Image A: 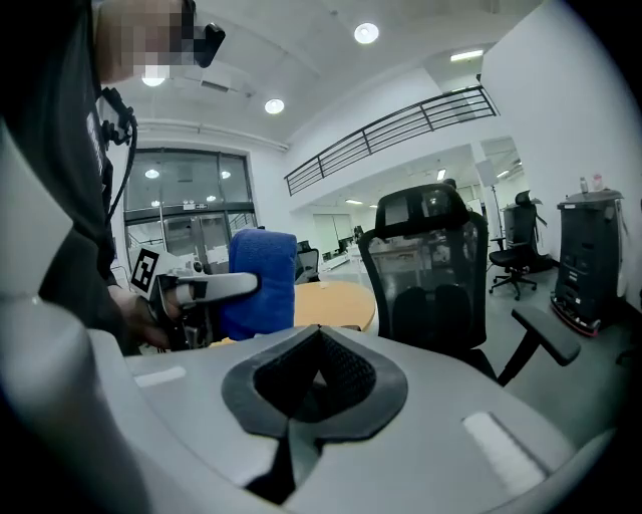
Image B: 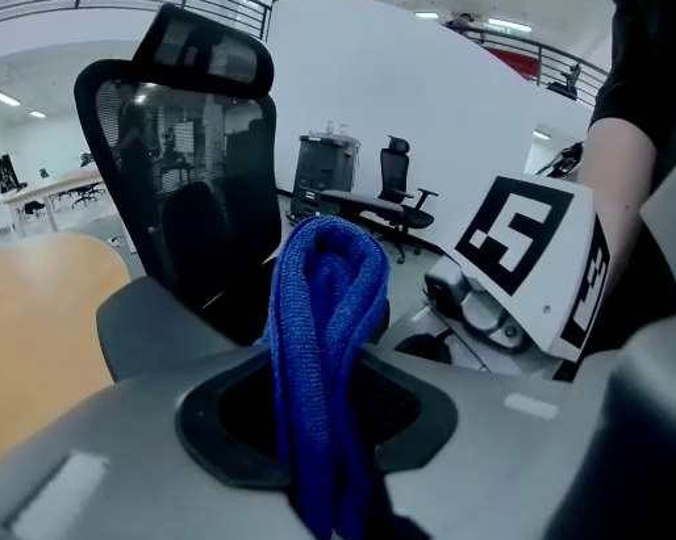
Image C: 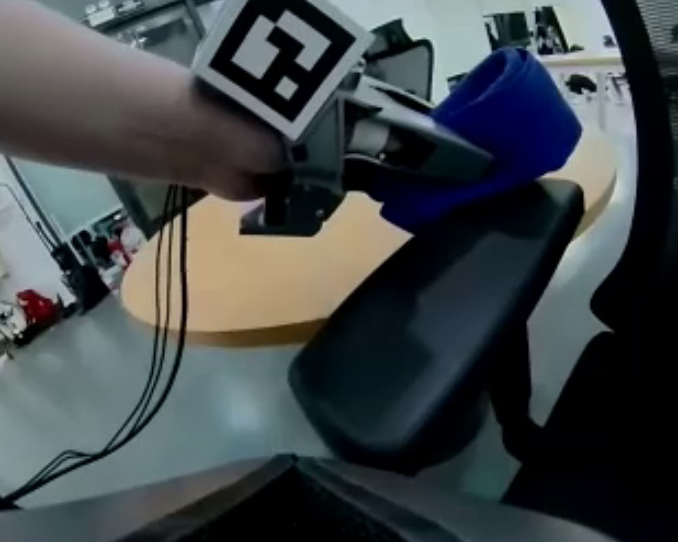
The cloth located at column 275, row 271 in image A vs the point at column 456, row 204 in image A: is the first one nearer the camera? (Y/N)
Y.
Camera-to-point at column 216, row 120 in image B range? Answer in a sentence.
It's 0.3m away.
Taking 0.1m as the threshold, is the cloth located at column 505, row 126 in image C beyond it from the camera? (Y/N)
Y.
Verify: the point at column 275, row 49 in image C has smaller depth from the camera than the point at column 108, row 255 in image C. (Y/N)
Y.
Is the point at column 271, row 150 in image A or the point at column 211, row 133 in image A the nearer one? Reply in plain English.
Should be the point at column 211, row 133 in image A.
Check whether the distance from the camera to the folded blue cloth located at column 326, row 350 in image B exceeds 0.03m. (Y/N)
Y.
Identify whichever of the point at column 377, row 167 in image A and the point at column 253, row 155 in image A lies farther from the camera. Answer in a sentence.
I'd go with the point at column 253, row 155 in image A.
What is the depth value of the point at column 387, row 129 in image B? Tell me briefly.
Somewhere near 2.0m.
